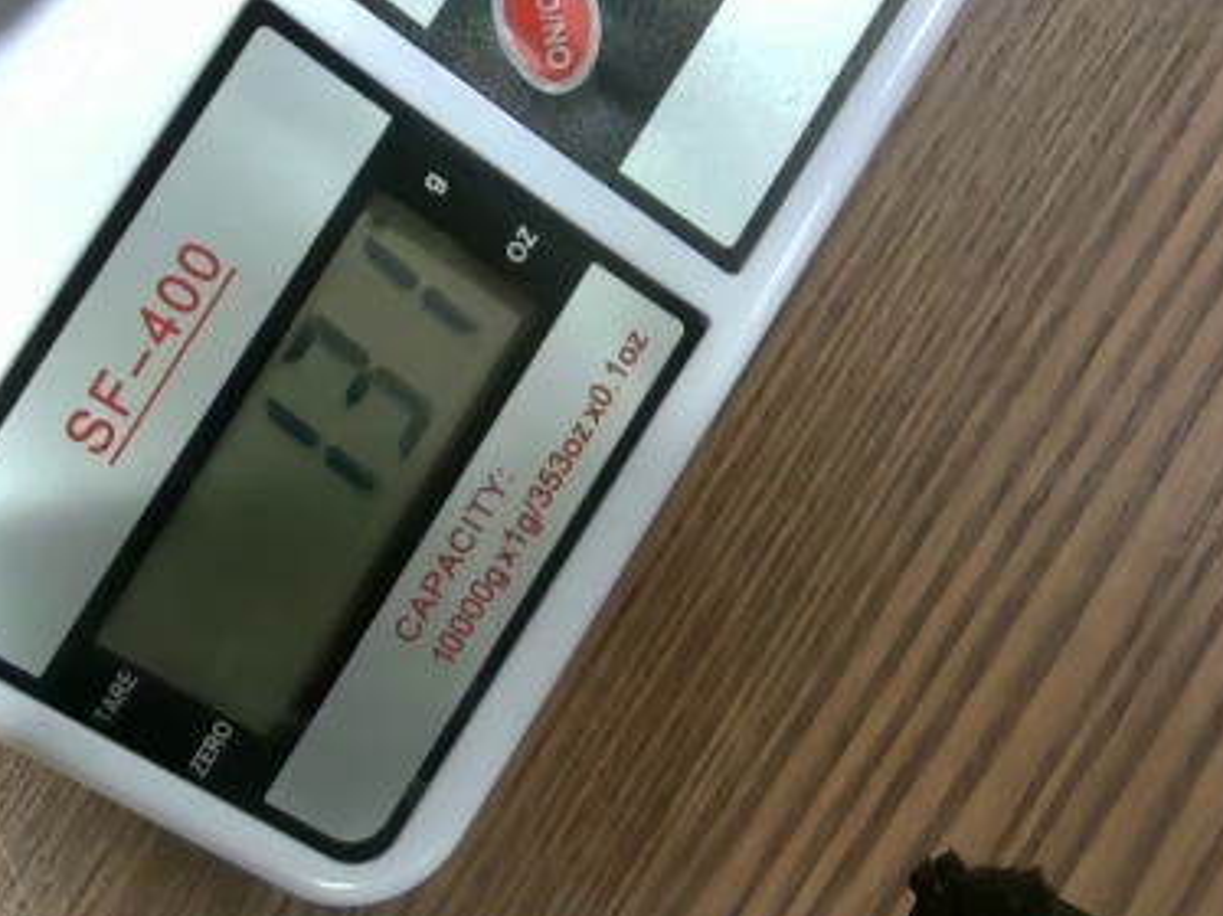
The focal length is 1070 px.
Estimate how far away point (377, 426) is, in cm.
10.5
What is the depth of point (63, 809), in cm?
12.2
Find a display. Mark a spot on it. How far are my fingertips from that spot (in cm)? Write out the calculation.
Where the fingertips would meet: at (445, 911), depth: about 9.5 cm
Display: at (237, 610), depth: about 10.4 cm
Forward = object depth - fingertip depth = 10.4 - 9.5 = 0.9 cm
Right of the fingertips: about -2.0 cm
Down from the fingertips: about -2.6 cm
Straight-line distance = sqrt(forward^2 + right^2 + down^2) = sqrt(0.9^2 + (-2.0)^2 + (-2.6)^2) = 3.4 cm
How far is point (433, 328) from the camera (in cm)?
10.6
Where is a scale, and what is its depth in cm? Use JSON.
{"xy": [158, 374], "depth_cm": 10.1}
